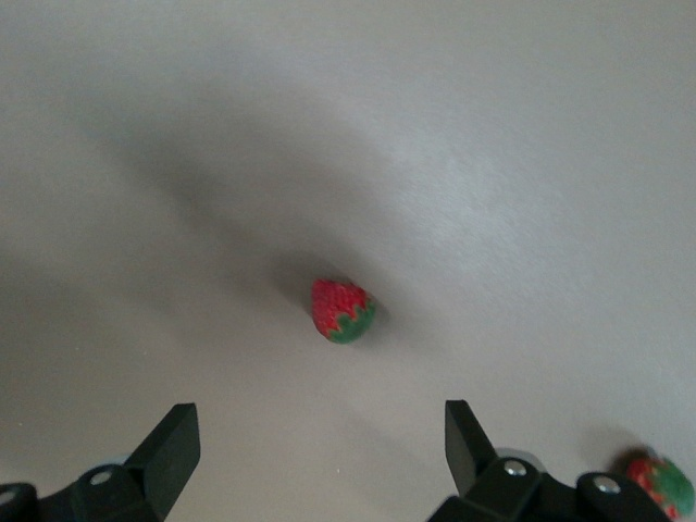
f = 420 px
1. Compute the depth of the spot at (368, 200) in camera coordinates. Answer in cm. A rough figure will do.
22 centimetres
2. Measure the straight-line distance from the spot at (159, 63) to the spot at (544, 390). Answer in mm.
270 millimetres
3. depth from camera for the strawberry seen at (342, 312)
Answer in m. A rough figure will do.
0.21 metres
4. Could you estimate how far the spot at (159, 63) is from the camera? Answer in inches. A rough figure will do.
8 inches
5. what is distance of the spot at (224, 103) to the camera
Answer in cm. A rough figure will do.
21 centimetres
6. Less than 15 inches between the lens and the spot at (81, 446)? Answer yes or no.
Yes
